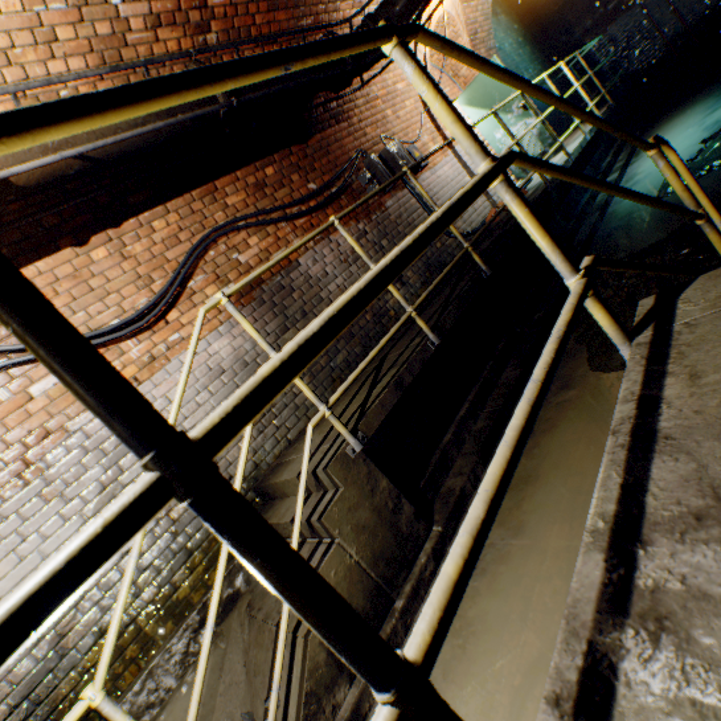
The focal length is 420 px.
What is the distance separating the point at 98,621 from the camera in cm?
287

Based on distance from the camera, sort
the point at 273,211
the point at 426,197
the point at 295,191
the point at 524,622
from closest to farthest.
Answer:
1. the point at 524,622
2. the point at 426,197
3. the point at 273,211
4. the point at 295,191

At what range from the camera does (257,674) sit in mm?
2643

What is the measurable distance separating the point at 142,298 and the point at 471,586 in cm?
339

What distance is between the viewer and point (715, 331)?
3.86ft

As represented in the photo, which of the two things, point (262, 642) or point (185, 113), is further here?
point (185, 113)

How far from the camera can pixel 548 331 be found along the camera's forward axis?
14.7 feet

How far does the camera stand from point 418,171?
21.4 ft

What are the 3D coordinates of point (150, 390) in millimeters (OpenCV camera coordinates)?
(-1774, 255, 3513)

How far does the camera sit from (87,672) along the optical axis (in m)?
2.76

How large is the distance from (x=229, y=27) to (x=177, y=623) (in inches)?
211

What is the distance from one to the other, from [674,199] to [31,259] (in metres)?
6.54

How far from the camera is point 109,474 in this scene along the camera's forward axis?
3170 mm

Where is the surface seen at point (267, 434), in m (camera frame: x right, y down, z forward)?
(-0.88, 0.70, 3.98)

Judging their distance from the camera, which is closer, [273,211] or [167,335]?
[167,335]

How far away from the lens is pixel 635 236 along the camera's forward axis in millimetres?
4943

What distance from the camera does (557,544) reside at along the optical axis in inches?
89.6

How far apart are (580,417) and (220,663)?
9.90 ft

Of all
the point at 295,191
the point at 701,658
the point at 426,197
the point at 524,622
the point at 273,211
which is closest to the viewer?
the point at 701,658

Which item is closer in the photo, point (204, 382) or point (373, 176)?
point (204, 382)

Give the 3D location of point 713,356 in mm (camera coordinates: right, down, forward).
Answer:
(898, -10, 1105)

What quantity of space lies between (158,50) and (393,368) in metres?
3.47

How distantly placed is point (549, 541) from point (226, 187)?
4288 millimetres
